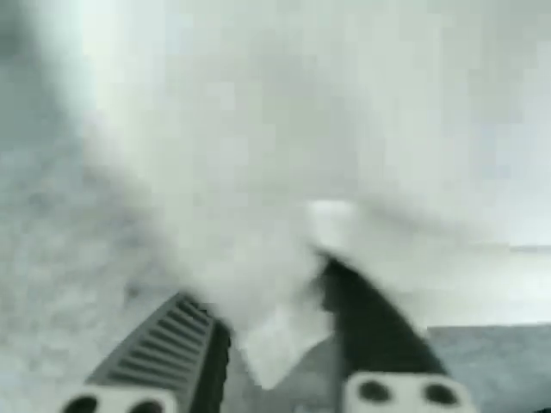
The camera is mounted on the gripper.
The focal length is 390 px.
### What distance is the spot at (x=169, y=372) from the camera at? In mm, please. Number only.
83

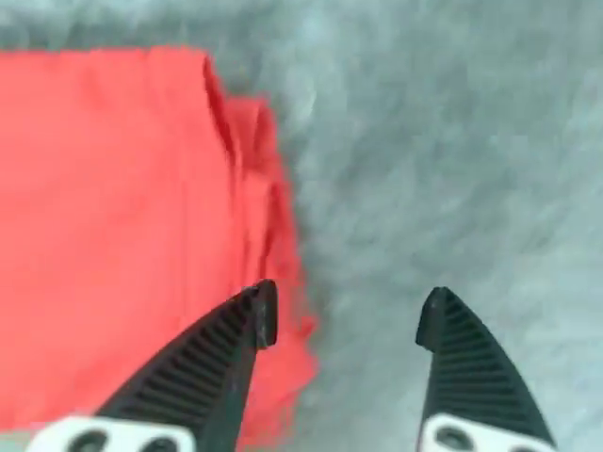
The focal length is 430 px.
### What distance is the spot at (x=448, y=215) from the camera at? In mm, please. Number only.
169

